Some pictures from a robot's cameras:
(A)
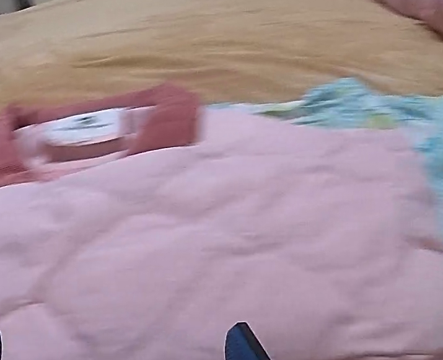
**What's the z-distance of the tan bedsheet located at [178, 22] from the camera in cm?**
76.0

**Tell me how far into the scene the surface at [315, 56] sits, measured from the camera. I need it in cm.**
55.5

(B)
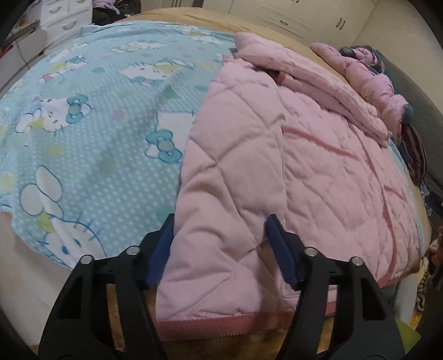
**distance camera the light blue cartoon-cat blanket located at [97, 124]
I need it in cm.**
13.2

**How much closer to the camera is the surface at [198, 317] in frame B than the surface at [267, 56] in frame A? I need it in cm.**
48.0

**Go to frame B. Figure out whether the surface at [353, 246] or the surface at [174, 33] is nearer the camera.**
surface at [353, 246]

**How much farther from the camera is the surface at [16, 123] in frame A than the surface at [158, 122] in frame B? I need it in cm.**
20.0

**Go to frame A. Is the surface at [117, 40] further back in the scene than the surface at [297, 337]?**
Yep

